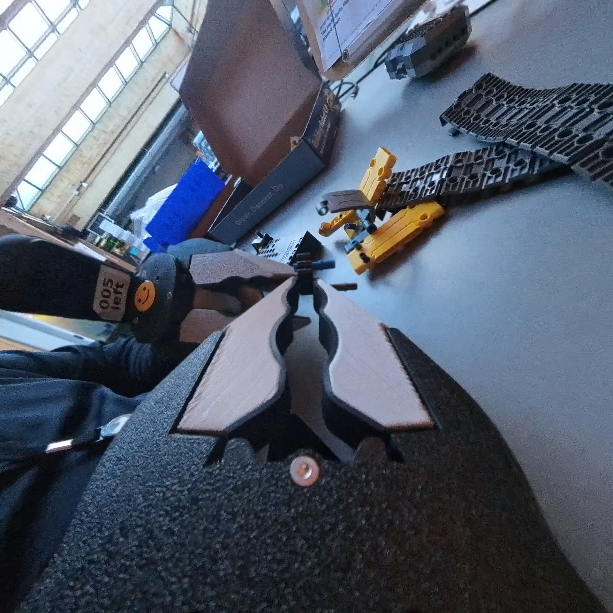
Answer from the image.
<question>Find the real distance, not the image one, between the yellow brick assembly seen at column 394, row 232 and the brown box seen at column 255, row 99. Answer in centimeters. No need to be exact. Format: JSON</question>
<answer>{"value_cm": 59}</answer>
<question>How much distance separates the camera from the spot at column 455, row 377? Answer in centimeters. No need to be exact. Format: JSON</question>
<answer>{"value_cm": 12}</answer>
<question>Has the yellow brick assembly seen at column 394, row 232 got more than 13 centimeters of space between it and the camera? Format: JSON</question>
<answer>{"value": true}</answer>
